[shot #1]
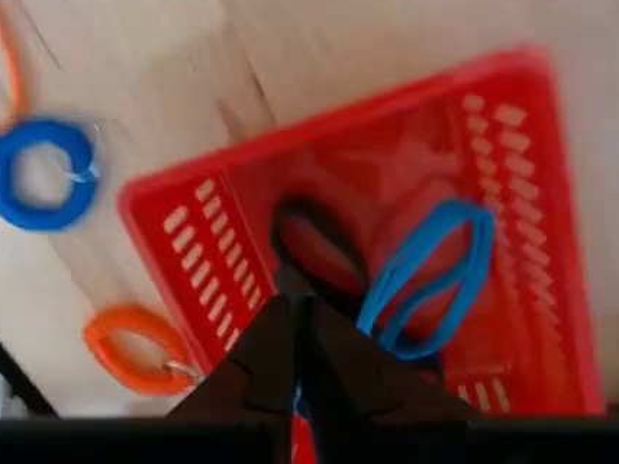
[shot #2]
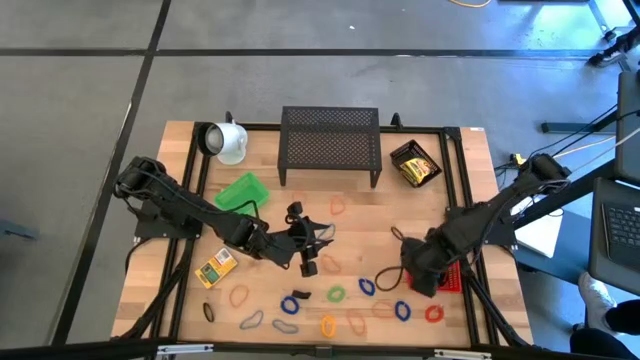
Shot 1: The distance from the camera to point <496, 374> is 20.8 centimetres.
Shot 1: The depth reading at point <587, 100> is 16.4 centimetres.
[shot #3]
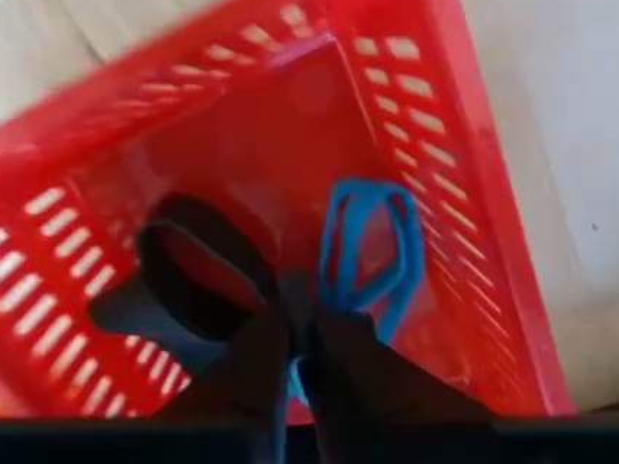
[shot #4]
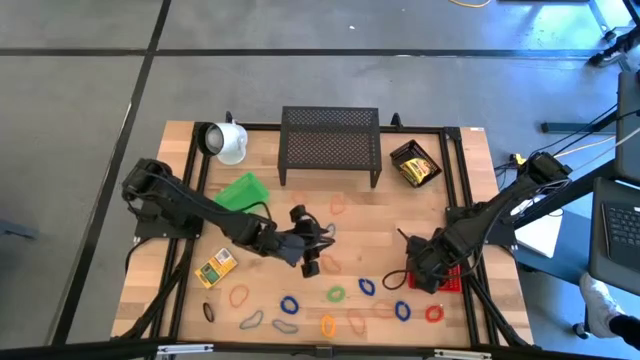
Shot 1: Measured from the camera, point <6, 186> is 18.6 centimetres away.
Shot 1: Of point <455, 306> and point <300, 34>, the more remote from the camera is point <455, 306>.
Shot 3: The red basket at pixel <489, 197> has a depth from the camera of 8.0 centimetres.
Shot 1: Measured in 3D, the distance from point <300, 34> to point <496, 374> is 15.8 centimetres.
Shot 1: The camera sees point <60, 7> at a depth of 16.0 centimetres.
